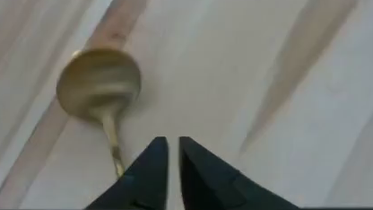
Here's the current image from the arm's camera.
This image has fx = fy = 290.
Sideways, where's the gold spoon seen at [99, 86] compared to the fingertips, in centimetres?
My estimate is 3.3 centimetres to the left.
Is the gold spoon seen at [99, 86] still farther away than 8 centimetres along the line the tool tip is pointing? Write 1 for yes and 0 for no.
0
